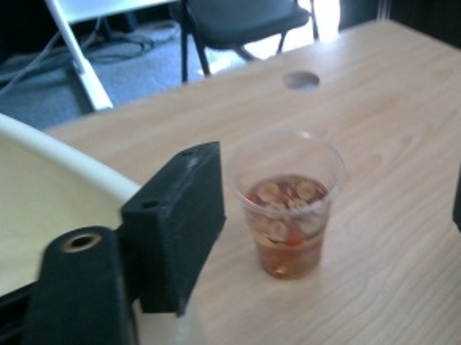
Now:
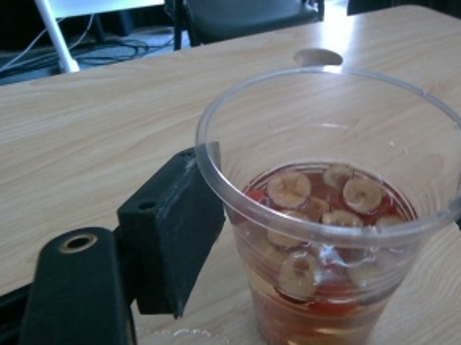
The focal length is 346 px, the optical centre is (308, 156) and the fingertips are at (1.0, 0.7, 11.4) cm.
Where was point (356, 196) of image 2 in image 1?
[303, 192]
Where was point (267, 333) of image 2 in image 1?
[266, 264]
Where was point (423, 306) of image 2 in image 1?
[353, 246]
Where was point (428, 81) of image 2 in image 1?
[381, 96]
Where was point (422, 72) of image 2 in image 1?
[378, 87]
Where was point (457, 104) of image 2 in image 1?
[398, 115]
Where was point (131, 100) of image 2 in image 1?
[171, 122]
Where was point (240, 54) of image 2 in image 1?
[243, 80]
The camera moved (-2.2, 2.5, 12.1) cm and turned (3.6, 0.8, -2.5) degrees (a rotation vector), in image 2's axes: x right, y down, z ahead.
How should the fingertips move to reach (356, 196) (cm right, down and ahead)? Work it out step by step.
Match in image 1: (303, 192)
Lens distortion: small
With the camera's turn undone = (303, 192) rotated by (-3.6, -0.8, 2.5) degrees = (296, 214)
Disparity in x = 296 − 356 = -60 px
Pixels from centre = 296 − 308 = -12 px
Depth = (focal length × move right − pixels from centre × move ahead) / disparity = (346 × (-2.2) − (-12) × 12.1) / (-60) = (-761.2 − (-145.2)) / (-60) = -616 / (-60) = 10.3 cm
Right of the camera = (x − centre x) × depth / focal length = (356 − 308) × 10.3 / 346 = 1.4 cm
Down from the camera = (y − centre y) × depth / focal length = (196 − 156) × 10.3 / 346 = 1.2 cm
Offset = (right, down, depth) − fingertips = (1.4, 1.2, 10.3) − (1.0, 0.7, 11.4) = (0.4, 0.5, -1.1) cm
Between the fingers? yes
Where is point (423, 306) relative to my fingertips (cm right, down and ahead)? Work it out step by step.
Match in image 1: (353, 246)
Lens distortion: small
With the camera's turn undone = (353, 246) rotated by (-3.6, -0.8, 2.5) degrees = (344, 271)
Disparity in x = 344 − 423 = -79 px
Pixels from centre = 344 − 308 = 36 px
Depth = (focal length × move right − pixels from centre × move ahead) / disparity = (346 × (-2.2) − 36 × 12.1) / (-79) = (-761.2 − 435.6) / (-79) = -1196.8 / (-79) = 15.1 cm
Right of the camera = (x − centre x) × depth / focal length = (423 − 308) × 15.1 / 346 = 5.0 cm
Down from the camera = (y − centre y) × depth / focal length = (306 − 156) × 15.1 / 346 = 6.5 cm
Offset = (right, down, depth) − fingertips = (5.0, 6.5, 15.1) − (1.0, 0.7, 11.4) = (4.0, 5.8, 3.7) cm
Between the fingers? no
